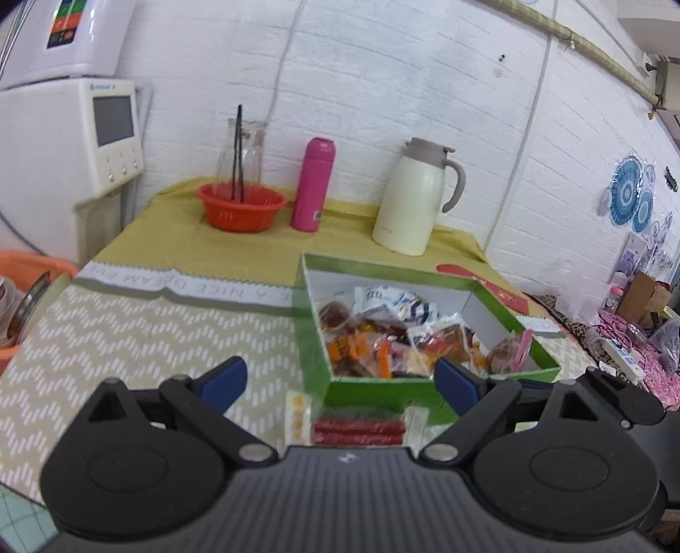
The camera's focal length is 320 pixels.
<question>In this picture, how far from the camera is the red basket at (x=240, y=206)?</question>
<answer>Approximately 20.1 inches.</answer>
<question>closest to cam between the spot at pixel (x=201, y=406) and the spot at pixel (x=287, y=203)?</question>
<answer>The spot at pixel (x=201, y=406).</answer>
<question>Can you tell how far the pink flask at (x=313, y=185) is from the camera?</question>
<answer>Approximately 24.4 inches.</answer>
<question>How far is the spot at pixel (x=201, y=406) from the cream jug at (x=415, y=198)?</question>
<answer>Approximately 25.1 inches.</answer>
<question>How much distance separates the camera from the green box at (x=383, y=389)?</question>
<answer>Approximately 8.8 inches.</answer>
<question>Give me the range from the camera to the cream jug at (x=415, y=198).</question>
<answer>Approximately 25.6 inches.</answer>
